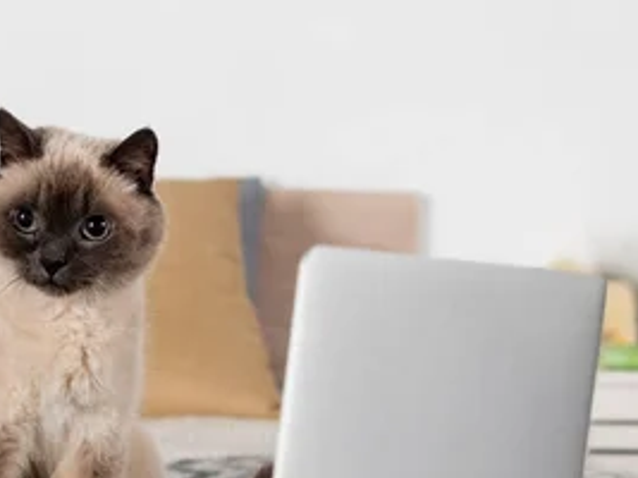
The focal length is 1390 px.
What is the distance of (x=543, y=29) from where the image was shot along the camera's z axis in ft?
10.0

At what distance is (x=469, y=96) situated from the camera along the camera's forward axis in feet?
9.94

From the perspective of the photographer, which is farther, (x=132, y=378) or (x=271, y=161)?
(x=271, y=161)

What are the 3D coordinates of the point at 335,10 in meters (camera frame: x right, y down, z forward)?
(0.03, -0.48, 2.98)

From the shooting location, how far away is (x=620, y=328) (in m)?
2.87

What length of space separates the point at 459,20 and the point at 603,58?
1.08 ft

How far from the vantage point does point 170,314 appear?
7.74 ft

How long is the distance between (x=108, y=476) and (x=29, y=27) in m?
1.75

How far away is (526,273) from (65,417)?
1.98 feet

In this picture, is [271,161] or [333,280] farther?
[271,161]

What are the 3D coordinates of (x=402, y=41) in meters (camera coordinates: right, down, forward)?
(0.18, -0.42, 3.00)

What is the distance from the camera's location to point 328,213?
9.55 ft

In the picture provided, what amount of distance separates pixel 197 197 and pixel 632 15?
1.13m

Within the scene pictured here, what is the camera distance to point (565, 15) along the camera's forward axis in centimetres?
307

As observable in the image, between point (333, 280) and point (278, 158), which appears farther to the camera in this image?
point (278, 158)

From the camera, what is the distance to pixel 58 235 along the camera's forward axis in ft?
4.13

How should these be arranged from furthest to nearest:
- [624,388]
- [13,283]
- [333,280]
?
[624,388]
[13,283]
[333,280]

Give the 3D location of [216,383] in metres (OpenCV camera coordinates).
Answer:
(-0.17, 0.24, 2.33)

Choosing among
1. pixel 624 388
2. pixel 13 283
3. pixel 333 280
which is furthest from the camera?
pixel 624 388

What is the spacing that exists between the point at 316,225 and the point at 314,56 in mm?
367

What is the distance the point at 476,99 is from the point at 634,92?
353mm

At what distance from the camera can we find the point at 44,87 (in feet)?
9.36

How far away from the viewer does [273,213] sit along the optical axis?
2.87 m
